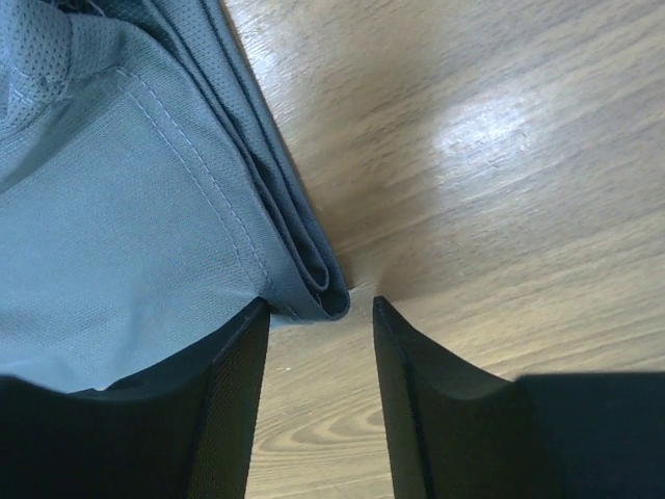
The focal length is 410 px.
**Question:** Distance between end-effector fingertips and the grey cloth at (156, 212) in cm? Leave out the unit.
**Answer:** 6.5

